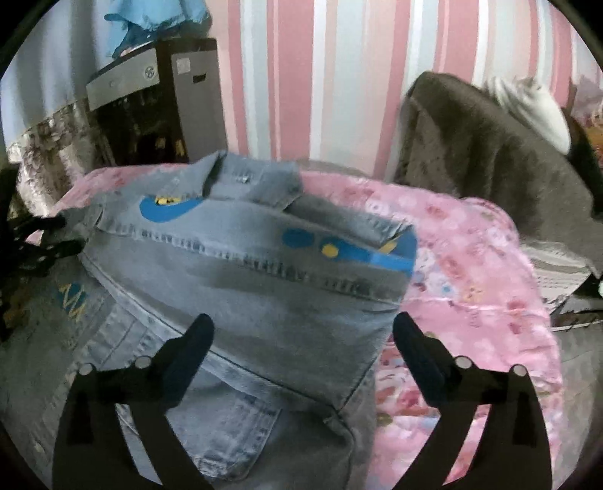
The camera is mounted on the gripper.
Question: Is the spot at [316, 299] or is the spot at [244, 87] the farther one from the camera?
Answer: spot at [244, 87]

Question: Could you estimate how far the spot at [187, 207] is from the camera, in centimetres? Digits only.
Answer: 21.6

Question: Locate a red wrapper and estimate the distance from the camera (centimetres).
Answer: no red wrapper in view

